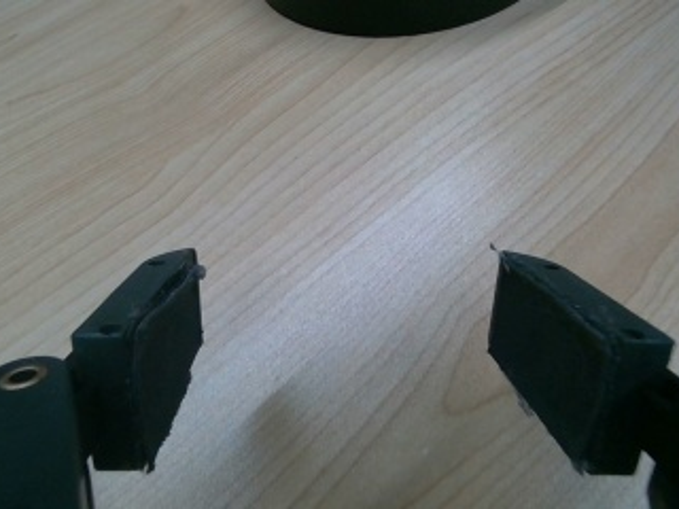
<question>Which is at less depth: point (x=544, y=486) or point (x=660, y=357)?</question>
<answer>Point (x=660, y=357)</answer>
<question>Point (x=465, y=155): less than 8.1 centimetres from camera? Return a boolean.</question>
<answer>False</answer>
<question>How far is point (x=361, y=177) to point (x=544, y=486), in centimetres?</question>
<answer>9.6 centimetres</answer>
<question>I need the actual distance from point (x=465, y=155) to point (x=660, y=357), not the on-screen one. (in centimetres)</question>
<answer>9.5 centimetres</answer>
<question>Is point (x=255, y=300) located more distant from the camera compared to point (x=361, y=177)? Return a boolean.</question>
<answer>False</answer>
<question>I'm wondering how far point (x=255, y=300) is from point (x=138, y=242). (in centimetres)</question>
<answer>4.5 centimetres</answer>
